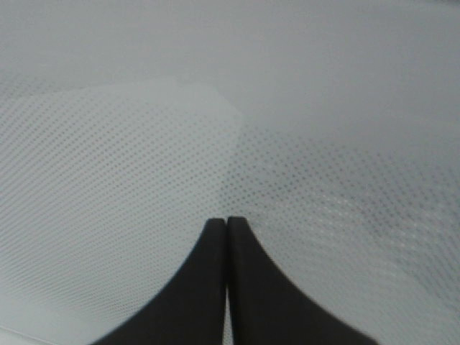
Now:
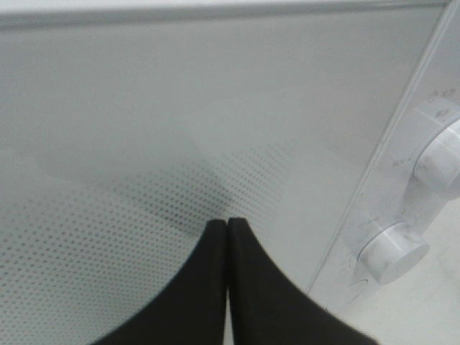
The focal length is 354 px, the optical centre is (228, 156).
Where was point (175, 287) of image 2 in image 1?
on the gripper
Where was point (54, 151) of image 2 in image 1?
out of view
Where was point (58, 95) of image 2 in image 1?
out of view
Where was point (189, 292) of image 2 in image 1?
on the gripper
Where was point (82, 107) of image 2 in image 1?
out of view
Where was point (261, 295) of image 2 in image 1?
on the gripper
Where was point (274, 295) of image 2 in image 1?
on the gripper
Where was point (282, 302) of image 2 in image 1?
on the gripper
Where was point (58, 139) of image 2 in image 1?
out of view
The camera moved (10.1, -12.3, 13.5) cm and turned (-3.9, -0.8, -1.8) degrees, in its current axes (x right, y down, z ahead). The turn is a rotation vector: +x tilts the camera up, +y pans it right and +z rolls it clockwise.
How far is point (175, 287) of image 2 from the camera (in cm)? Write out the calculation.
Same point in image 1: it moves with the camera, so can't triangulate
Depth by eye ≈ 7.8 cm
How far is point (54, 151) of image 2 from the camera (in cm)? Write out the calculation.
Same point in image 1: out of view, so can't triangulate
Depth by eye ≈ 9.0 cm
